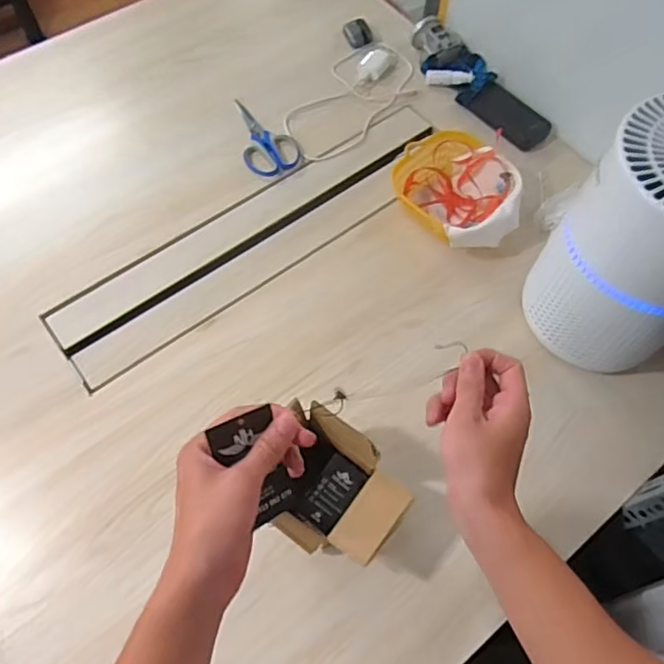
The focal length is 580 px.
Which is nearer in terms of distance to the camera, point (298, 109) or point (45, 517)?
point (45, 517)

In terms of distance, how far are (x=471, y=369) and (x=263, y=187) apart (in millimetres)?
574

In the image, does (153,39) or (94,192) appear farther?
(153,39)

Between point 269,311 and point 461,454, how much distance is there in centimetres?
45.9

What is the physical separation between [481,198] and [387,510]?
50.9 centimetres

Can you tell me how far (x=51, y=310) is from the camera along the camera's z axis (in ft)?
2.67

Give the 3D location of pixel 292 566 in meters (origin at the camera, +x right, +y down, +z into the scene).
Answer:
(-0.046, 0.273, 0.677)

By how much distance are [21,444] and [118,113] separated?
55.3 cm

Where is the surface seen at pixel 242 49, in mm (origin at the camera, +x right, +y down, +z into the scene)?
(-159, -503, 1037)

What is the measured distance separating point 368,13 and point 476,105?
0.28 metres

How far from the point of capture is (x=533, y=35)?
92.7 centimetres

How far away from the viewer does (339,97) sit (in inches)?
39.98

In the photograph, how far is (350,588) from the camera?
665 millimetres

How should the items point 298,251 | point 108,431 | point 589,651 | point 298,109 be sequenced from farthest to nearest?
point 298,109, point 298,251, point 108,431, point 589,651

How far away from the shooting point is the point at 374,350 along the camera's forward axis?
2.618 feet

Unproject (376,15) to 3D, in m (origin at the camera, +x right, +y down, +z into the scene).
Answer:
(0.083, -0.588, 1.083)

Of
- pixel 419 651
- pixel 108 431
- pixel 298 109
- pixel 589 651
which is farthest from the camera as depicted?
pixel 298 109

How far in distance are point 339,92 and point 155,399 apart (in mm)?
618

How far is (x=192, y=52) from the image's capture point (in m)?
1.03

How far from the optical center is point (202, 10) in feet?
3.49

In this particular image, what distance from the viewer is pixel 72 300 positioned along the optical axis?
824 millimetres

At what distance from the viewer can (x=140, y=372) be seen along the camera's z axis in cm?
78.3
